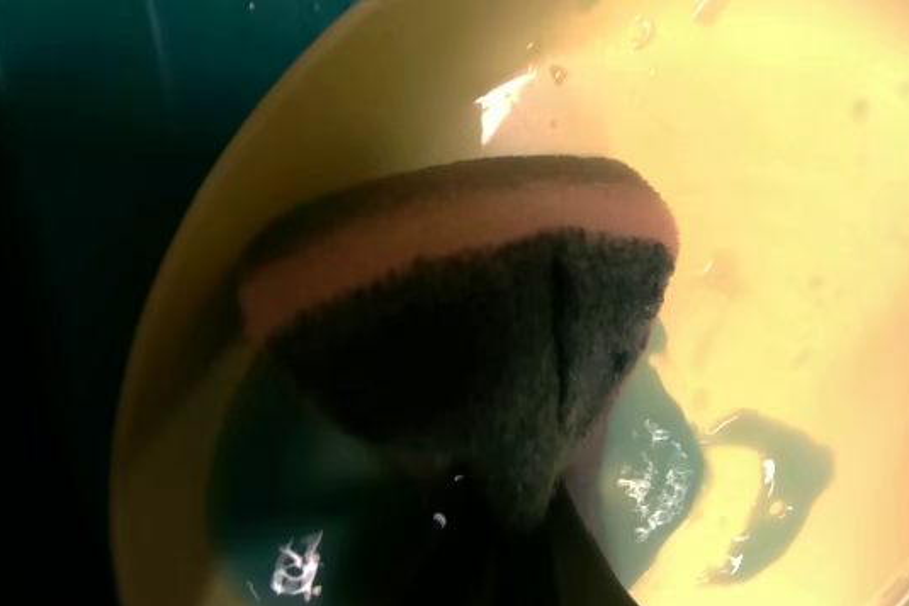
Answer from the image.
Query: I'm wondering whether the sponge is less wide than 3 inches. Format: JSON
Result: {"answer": true}
